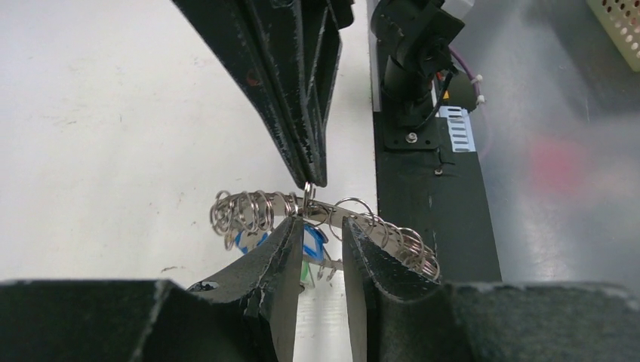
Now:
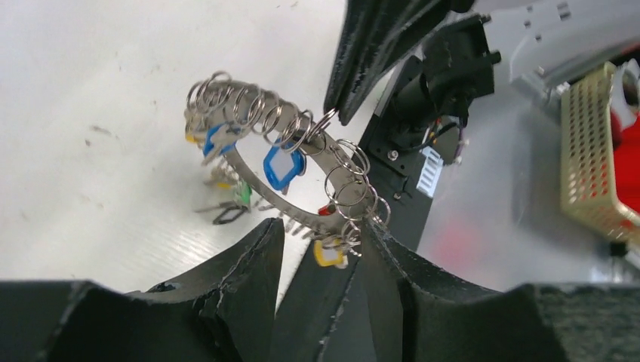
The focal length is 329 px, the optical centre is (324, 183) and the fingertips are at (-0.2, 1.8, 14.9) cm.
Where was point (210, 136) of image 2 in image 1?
[238, 244]
